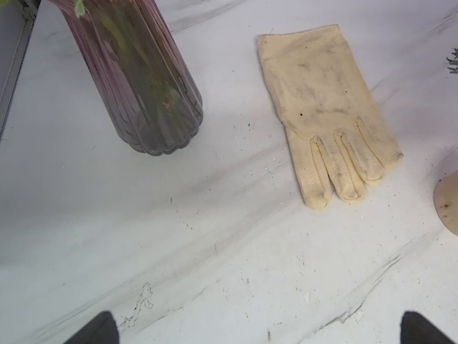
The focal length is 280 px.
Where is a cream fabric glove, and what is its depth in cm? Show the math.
Location: (343, 147)
Edge pixels: (305, 31), (360, 200)
Size in pixels = √((360 − 305)² + (200 − 31)²) = 178 px
Physical size ≈ 24.7 cm
Distance = focal length × physical size ÷ size in pixels = 280 × 24.7 ÷ 178 = 38.9 cm
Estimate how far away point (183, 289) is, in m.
0.291
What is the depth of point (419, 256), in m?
0.320
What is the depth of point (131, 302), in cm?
28.4
